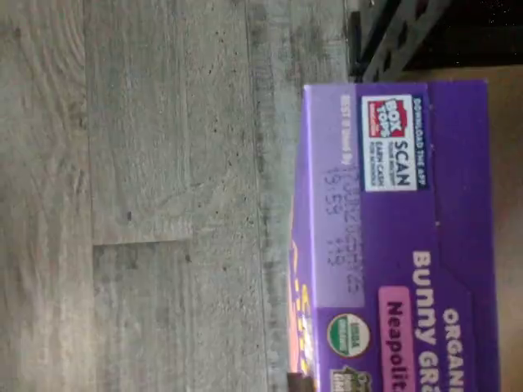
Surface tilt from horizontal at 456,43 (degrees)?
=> 56
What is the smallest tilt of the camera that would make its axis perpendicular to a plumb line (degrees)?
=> 85
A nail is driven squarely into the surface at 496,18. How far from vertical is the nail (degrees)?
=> 17
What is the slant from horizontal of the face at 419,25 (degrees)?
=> 89
